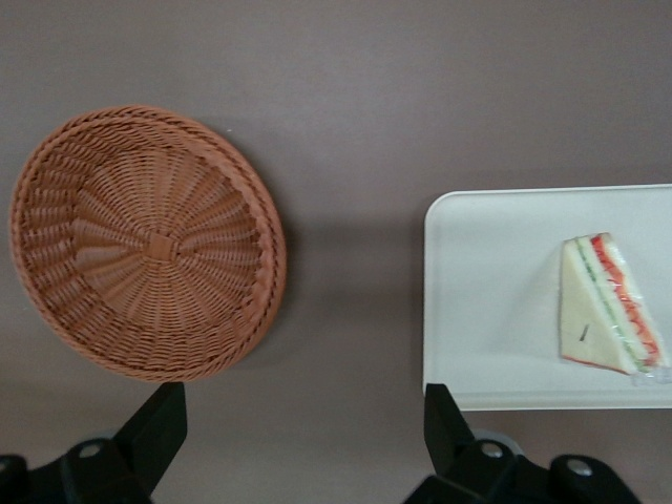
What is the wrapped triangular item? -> a sandwich
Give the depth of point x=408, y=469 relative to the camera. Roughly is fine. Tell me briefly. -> Estimated at 529 millimetres.
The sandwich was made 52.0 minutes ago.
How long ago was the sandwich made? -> The sandwich was made 52.0 minutes ago.
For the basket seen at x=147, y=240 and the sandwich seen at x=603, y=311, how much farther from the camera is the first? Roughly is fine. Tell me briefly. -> Just about 63 millimetres.
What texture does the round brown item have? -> It has a woven wicker texture.
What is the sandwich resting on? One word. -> Tray
